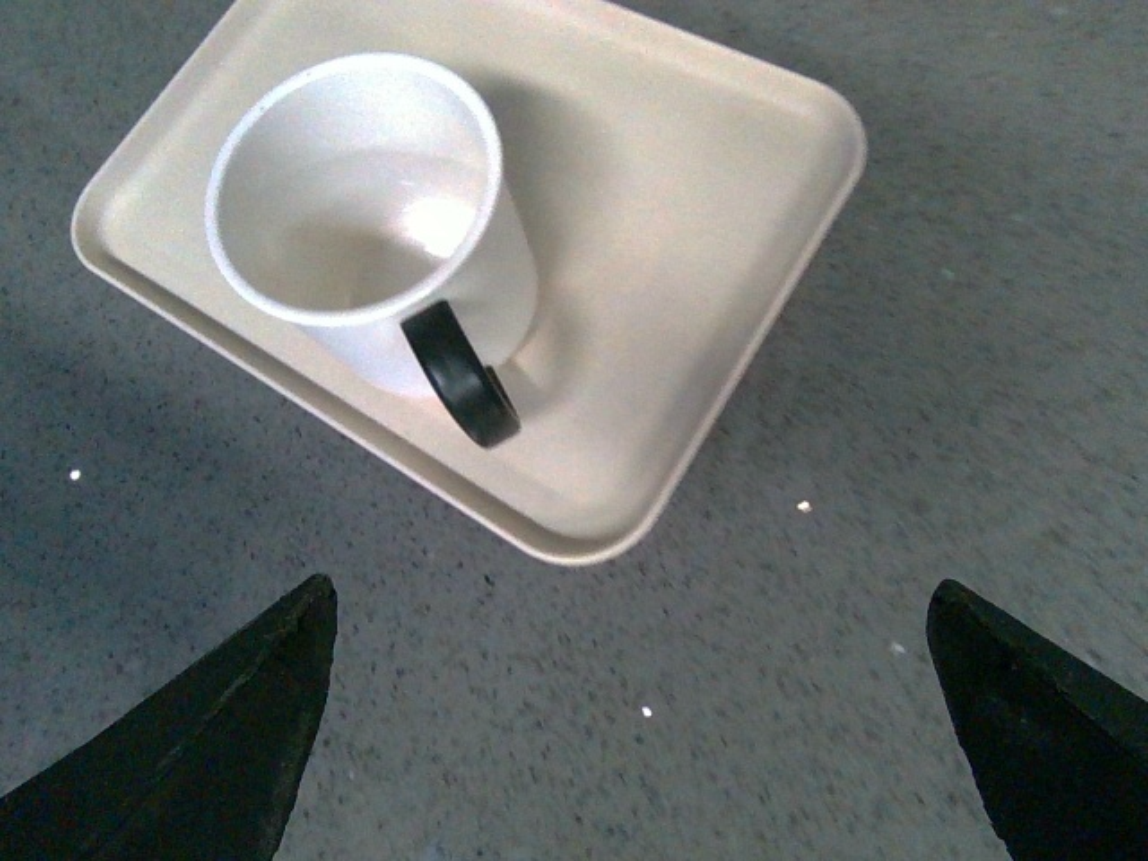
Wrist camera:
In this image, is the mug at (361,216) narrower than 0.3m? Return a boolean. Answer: True
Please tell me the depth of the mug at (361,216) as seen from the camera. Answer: 29.6cm
